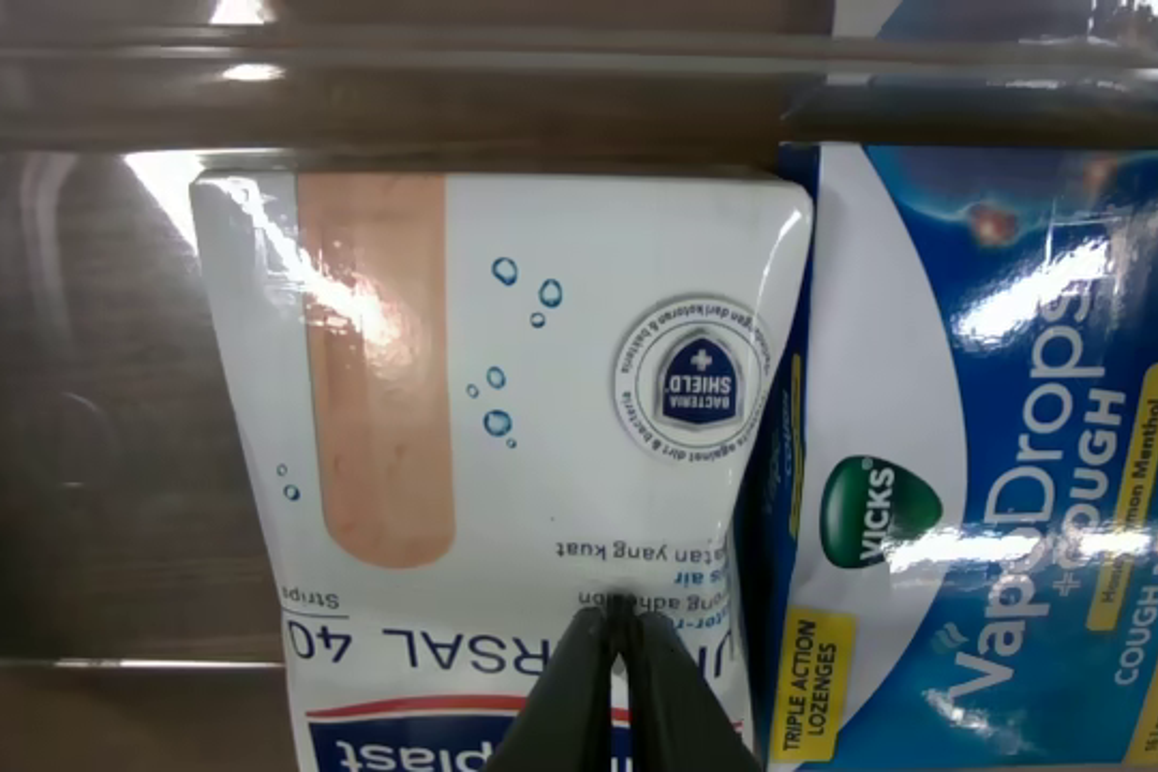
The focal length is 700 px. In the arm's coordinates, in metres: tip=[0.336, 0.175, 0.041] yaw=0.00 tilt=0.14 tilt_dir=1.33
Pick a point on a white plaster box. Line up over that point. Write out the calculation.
White plaster box: pixel (511, 387)
Going straight down, the gripper lands at: (626, 481)
Gap right in the picture ≈ -0.016 m
Gap up in the picture ≈ 0.034 m
Picture right, in the arm's axes = (cos(yaw), sin(yaw)) = (cos(0.00), sin(0.00)) = (1.000, 0.000)
Picture up, in the arm's axes = (-sin(yaw), cos(yaw)) = (0.000, 1.000)
Move = gap right × picture right + gap up × picture up = -0.016 × (1.000, 0.000) + 0.034 × (0.000, 1.000) = (-0.016, 0.034) m
Target = tip + move = (0.336, 0.175) + (-0.016, 0.034) = (0.320, 0.209) m
Length of the move = √((-0.016)² + 0.034²) = 0.038 m
Lined up to begin with (within 0.02 m)? 0.038 ≥ 0.02, so no
